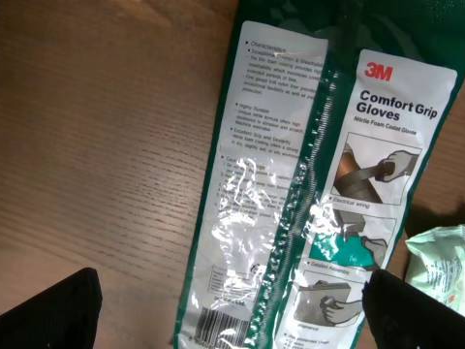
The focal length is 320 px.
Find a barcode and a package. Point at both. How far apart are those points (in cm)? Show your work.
Barcode: pixel (220, 330), depth ≈ 22.9 cm
Package: pixel (347, 69), depth ≈ 17.7 cm
Offset across the image ≈ 18.8 cm
Depth offset = 22.9 − 17.7 = 5.2 cm
Total distance = √(offset across the image² + depth offset²) = √(18.8² + 5.2²) = 19.5 cm
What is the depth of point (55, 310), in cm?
7.4
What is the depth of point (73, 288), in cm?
8.2
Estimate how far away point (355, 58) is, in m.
0.176
